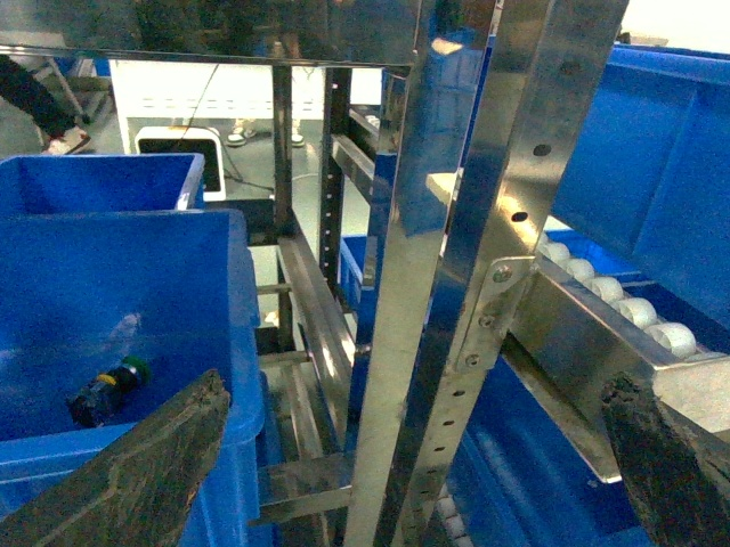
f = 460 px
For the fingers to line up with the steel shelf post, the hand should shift seven centimetres right.
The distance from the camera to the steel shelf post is thirty-four centimetres.
